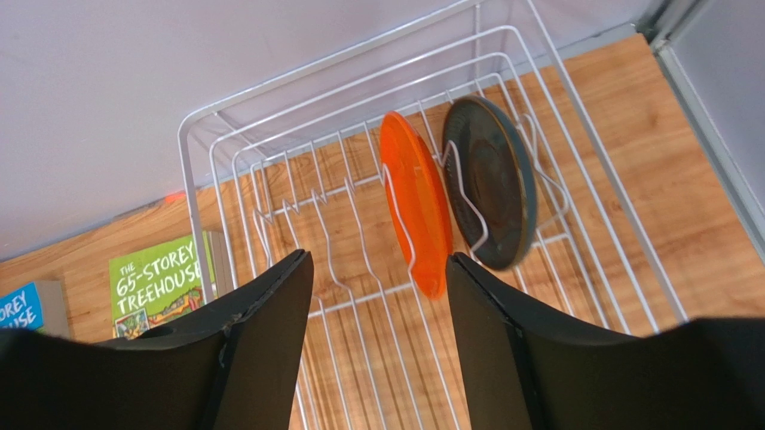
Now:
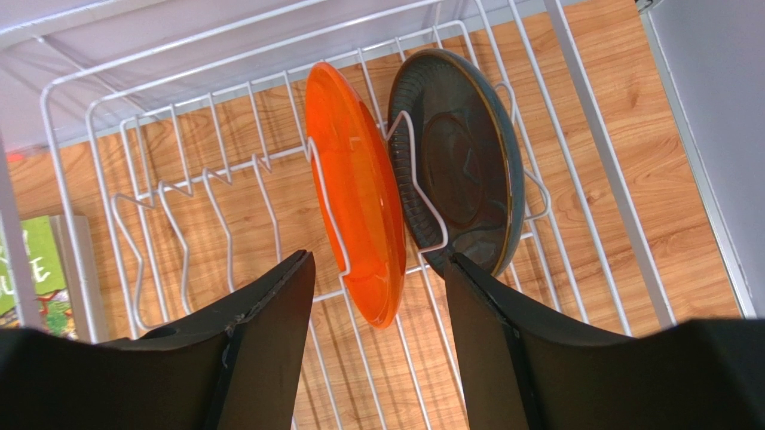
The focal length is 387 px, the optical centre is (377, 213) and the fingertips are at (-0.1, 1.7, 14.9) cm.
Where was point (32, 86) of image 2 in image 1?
[203, 144]
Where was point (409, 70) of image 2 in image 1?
[454, 112]
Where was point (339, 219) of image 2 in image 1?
[408, 229]
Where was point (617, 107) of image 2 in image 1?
[638, 128]
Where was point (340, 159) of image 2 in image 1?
[407, 184]
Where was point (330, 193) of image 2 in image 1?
[400, 209]
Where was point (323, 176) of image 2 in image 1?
[395, 196]
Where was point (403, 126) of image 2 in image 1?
[451, 154]
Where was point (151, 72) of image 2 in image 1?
[273, 129]
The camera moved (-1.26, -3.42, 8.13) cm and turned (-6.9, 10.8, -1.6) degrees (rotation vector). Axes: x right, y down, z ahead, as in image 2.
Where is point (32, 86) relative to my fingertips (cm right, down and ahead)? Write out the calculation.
Match in image 1: (203, 144)
Lens distortion: small
Corrected for the turn = (203, 144) rotated by (6.9, -10.8, 1.6) degrees = (101, 77)
Disparity in x = 101 - 32 = 69 px
Pixels from centre = 101 - 377 = -276 px
Depth = (focal length · move right - pixels from centre · move ahead) / disparity = (387 · (-1.26) - (-276) · 8.13) / 69 = (-487.62 - (-2243.88)) / 69 = 1756.26 / 69 = 25.5 cm
Right of the camera ≈ -23.1 cm
Down from the camera ≈ -8.4 cm
From the fingertips = (right, down, depth) - fingertips = (-23.1, -8.4, 25.5) - (-0.1, 1.7, 14.9) = (-23.0, -10.1, 10.6) cm
Between the fingers? no
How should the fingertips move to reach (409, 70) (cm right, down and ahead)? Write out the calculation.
Match in image 1: (454, 112)
Lens distortion: small
Corrected for the turn = (454, 112) rotated by (6.9, -10.8, 1.6) degrees = (385, 64)
Disparity in x = 385 - 409 = -24 px
Pixels from centre = 385 - 377 = 8 px
Depth = (focal length · move right - pixels from centre · move ahead) / disparity = (387 · (-1.26) - 8 · 8.13) / (-24) = (-487.62 - 65.04) / (-24) = -552.66 / (-24) = 23.0 cm
Right of the camera = (x - centre x) · depth / focal length = (409 - 377) · 23.0 / 387 = 1.9 cm
Down from the camera = (y - centre y) · depth / focal length = (70 - 213) · 23.0 / 387 = -8.5 cm
From the fingertips = (right, down, depth) - fingertips = (1.9, -8.5, 23.0) - (-0.1, 1.7, 14.9) = (2.0, -10.2, 8.1) cm
Between the fingers? no
